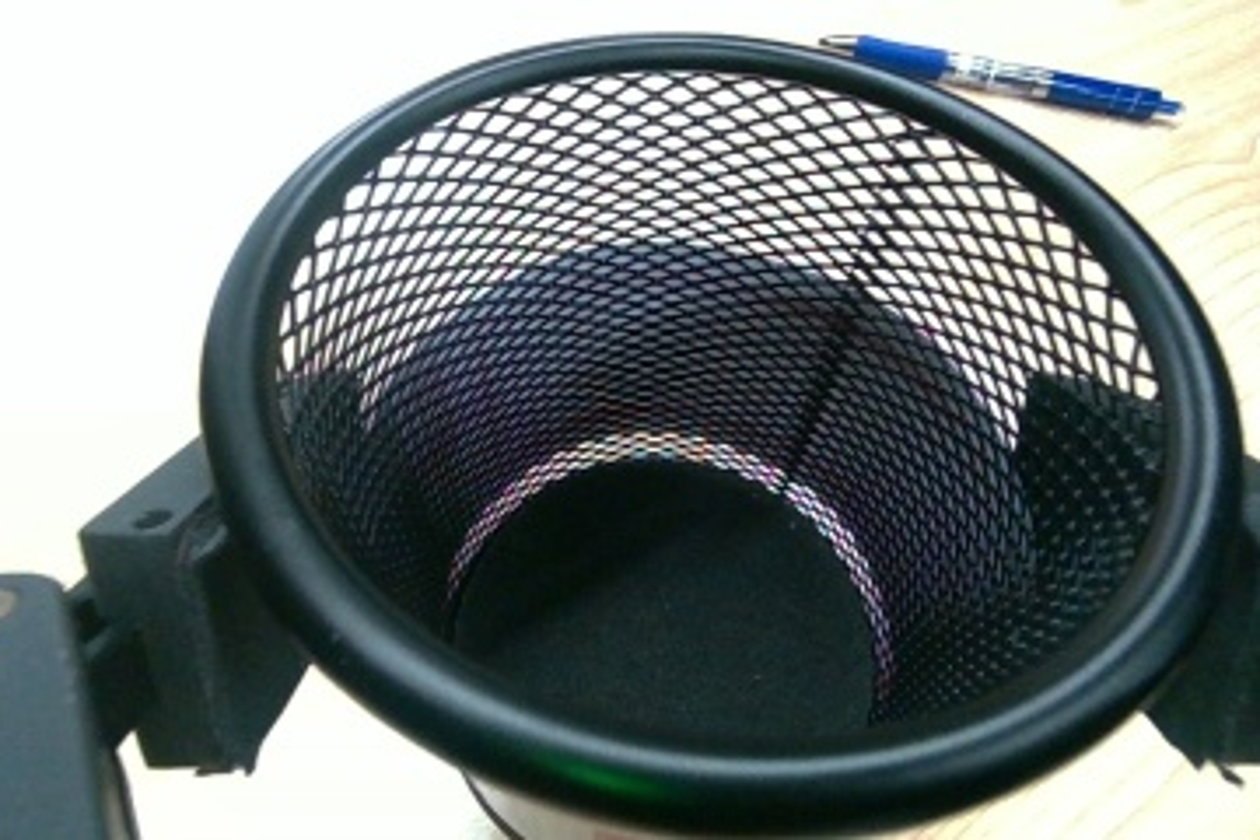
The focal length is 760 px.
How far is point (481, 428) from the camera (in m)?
0.127
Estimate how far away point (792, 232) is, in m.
0.115
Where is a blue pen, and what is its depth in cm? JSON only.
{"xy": [1142, 103], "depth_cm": 30.7}
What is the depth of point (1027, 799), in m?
0.161
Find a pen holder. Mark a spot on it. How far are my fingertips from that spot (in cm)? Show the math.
Where the fingertips would meet: at (708, 434), depth ≈ 11.2 cm
Pen holder: at (719, 418), depth ≈ 14.5 cm
Ahead = object depth − fingertip depth = 14.5 − 11.2 = 3.3 cm
Right of the fingertips ≈ 0.5 cm
Down from the fingertips ≈ -0.2 cm
Distance = √(ahead² + right² + down²) = √(3.3² + 0.5² + (-0.2)²) = 3.3 cm
